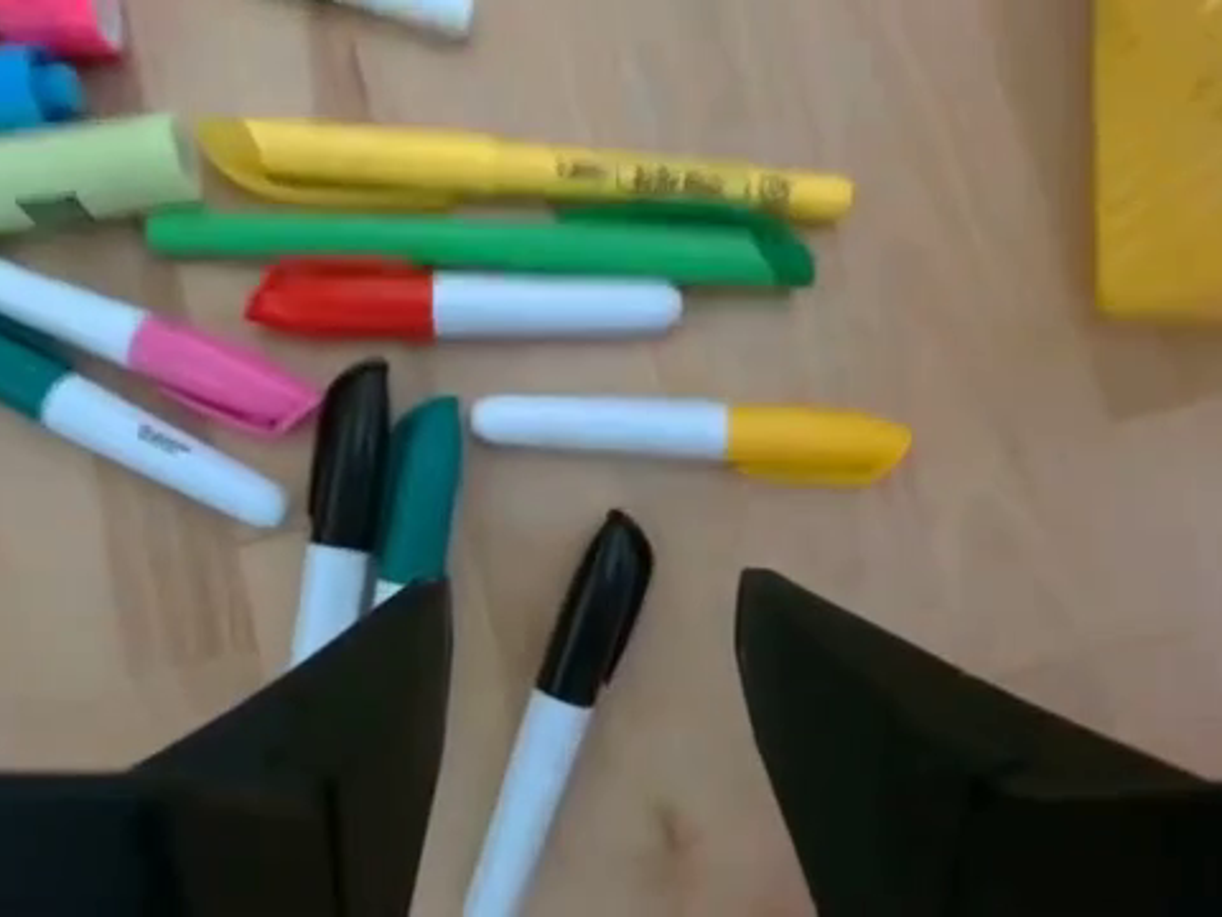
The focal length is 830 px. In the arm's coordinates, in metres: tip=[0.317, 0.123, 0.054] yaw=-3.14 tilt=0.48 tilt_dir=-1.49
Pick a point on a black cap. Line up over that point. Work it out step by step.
Black cap: pixel (602, 602)
Spot straight below the gripper: (572, 588)
Gap right in the image ~ 0.006 m
Gap up in the image ~ -0.002 m
Image right, in the arm's axes = (cos(yaw), sin(yaw)) = (cos(-3.14), sin(-3.14)) = (-1.000, -0.002)
Image up, in the arm's axes = (-sin(yaw), cos(yaw)) = (0.002, -1.000)
Move = gap right * image right + gap up * image up = 0.006 * (-1.000, -0.002) + (-0.002) * (0.002, -1.000) = (-0.006, 0.002) m
New position = tip + move = (0.317, 0.123) + (-0.006, 0.002) = (0.311, 0.125) m
Length of the move = sqrt((-0.006)**2 + 0.002**2) = 0.006 m
Already lined up (within 0.02 m)? 0.006 < 0.02, so yes
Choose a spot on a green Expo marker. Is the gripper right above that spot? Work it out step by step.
Green Expo marker: pixel (428, 434)
Spot straight below the gripper: (572, 588)
Gap right in the image ~ -0.028 m
Gap up in the image ~ 0.030 m
Image right, in the arm's axes = (cos(yaw), sin(yaw)) = (cos(-3.14), sin(-3.14)) = (-1.000, -0.002)
Image up, in the arm's axes = (-sin(yaw), cos(yaw)) = (0.002, -1.000)
Move = gap right * image right + gap up * image up = -0.028 * (-1.000, -0.002) + 0.030 * (0.002, -1.000) = (0.028, -0.030) m
New position = tip + move = (0.317, 0.123) + (0.028, -0.030) = (0.345, 0.093) m
Length of the move = sqrt(0.028**2 + (-0.030)**2) = 0.041 m
Lined up (within 0.02 m)? 0.041 >= 0.02, so no
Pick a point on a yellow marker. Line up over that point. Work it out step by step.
Yellow marker: pixel (327, 164)
Spot straight below the gripper: (572, 588)
Gap right in the image ~ -0.049 m
Gap up in the image ~ 0.085 m
Image right, in the arm's axes = (cos(yaw), sin(yaw)) = (cos(-3.14), sin(-3.14)) = (-1.000, -0.002)
Image up, in the arm's axes = (-sin(yaw), cos(yaw)) = (0.002, -1.000)
Move = gap right * image right + gap up * image up = -0.049 * (-1.000, -0.002) + 0.085 * (0.002, -1.000) = (0.049, -0.085) m
New position = tip + move = (0.317, 0.123) + (0.049, -0.085) = (0.366, 0.038) m
Length of the move = sqrt(0.049**2 + (-0.085)**2) = 0.098 m
Already lined up (within 0.02 m)? 0.098 >= 0.02, so no
